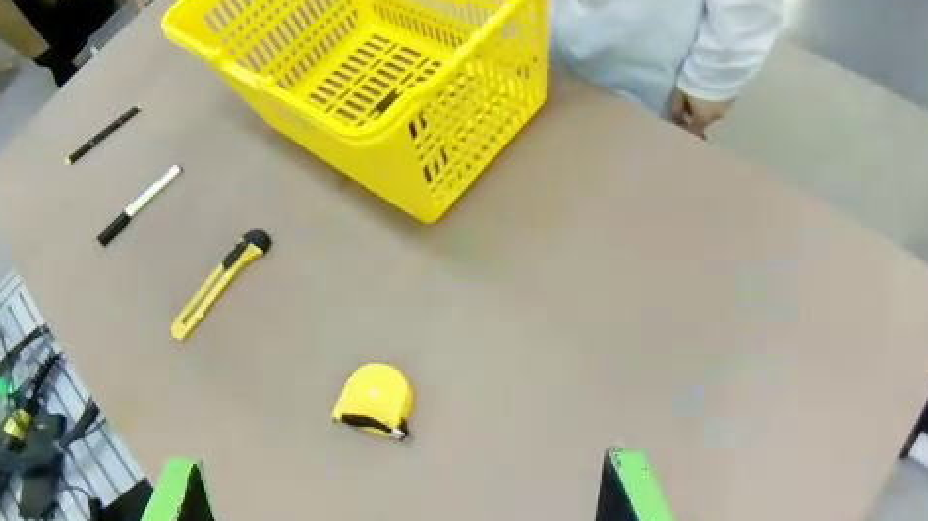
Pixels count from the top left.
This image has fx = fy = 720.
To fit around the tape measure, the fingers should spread 2.4 inches.
